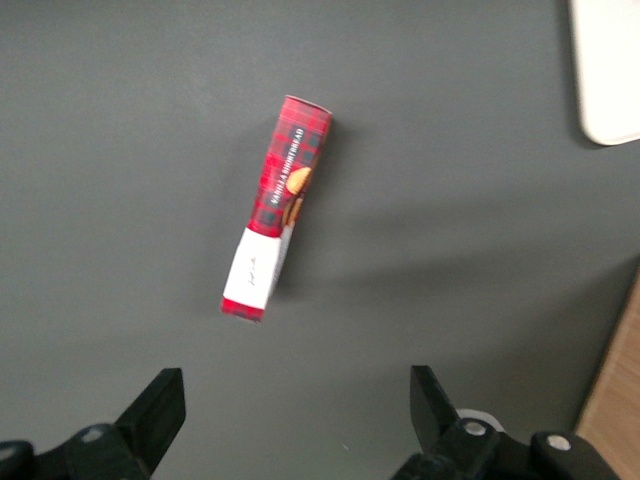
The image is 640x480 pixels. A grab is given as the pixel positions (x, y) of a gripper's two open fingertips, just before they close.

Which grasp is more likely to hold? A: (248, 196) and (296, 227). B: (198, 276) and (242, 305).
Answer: A

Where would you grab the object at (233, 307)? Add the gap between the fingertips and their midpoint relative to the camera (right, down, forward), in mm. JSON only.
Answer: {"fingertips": [[244, 203], [298, 222]], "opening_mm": 54, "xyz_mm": [-49, -30, 368]}

